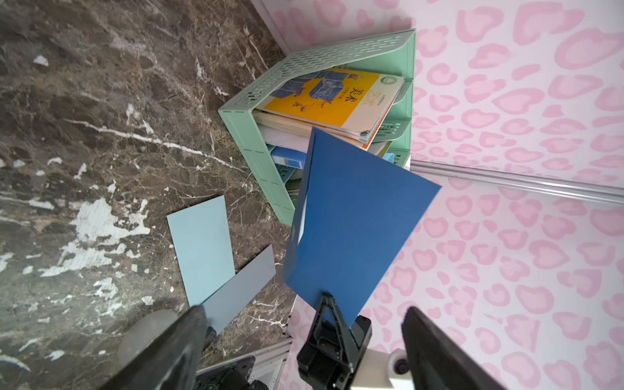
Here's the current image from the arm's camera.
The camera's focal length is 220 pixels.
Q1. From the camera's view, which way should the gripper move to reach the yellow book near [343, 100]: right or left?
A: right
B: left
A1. A: right

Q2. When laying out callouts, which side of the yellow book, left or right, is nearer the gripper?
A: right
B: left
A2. B: left

